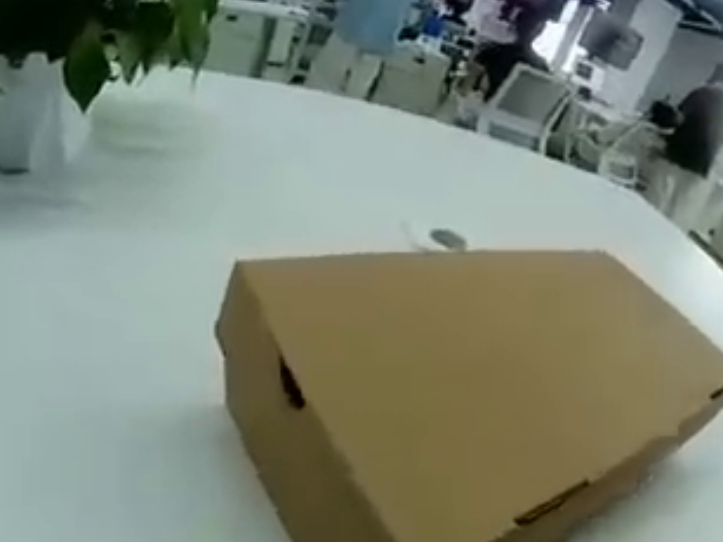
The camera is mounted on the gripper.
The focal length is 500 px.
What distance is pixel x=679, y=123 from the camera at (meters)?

2.640 m.

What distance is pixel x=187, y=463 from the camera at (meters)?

0.230 m.

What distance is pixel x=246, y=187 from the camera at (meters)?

0.513 m.

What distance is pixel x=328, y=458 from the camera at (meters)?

0.156 m.

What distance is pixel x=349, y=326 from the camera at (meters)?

0.203 m.

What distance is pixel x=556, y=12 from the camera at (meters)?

2.771 m.

